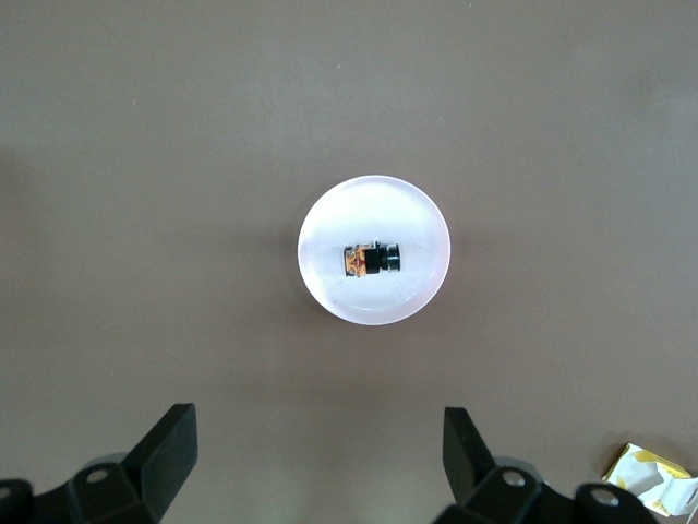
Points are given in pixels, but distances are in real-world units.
Question: Tell me how far it is between the spot at (608, 242) and the spot at (124, 150).
Answer: approximately 607 mm

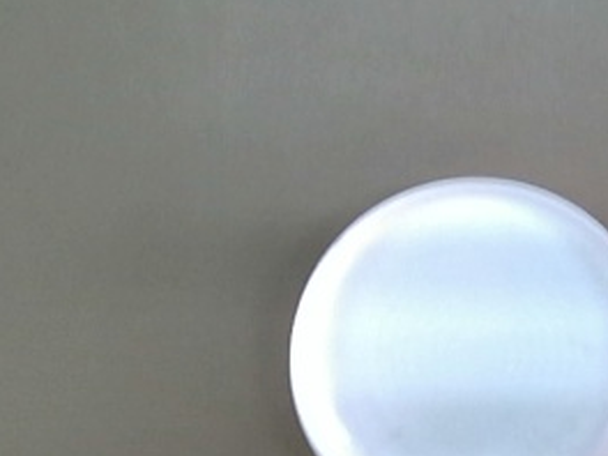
Question: Tell me how far it is between the spot at (3, 173) and the pale pink plate at (475, 355).
Answer: approximately 252 mm

